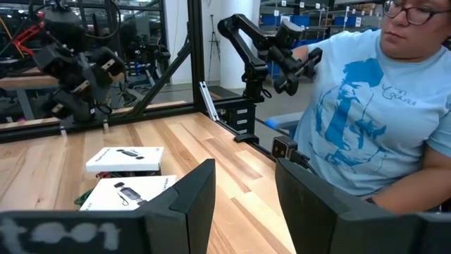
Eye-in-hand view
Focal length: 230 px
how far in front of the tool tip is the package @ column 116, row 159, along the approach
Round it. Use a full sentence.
Along the gripper's pointing direction, the package @ column 116, row 159 lies ahead of the fingertips by 25 cm.
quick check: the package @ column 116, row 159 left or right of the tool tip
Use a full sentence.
The lateral correction needed for the package @ column 116, row 159 is to the left.
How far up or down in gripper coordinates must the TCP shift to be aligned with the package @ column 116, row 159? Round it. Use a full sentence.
The up/down move of the end effector in its own frame that lines it up with the package @ column 116, row 159 is 12 cm down.
